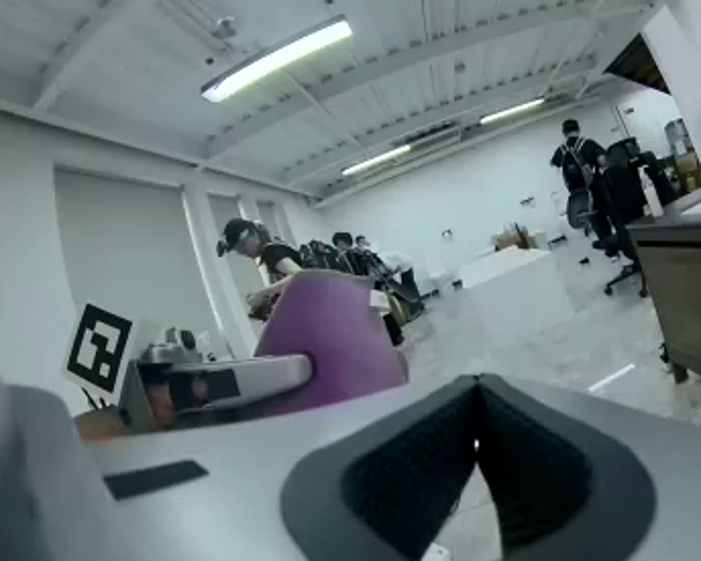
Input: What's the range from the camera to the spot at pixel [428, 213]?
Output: 4.7 meters from the camera.
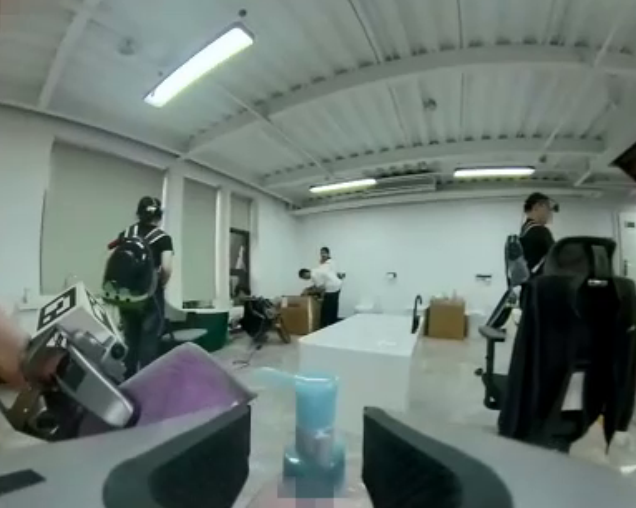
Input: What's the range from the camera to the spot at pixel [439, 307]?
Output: 3.8 meters from the camera.
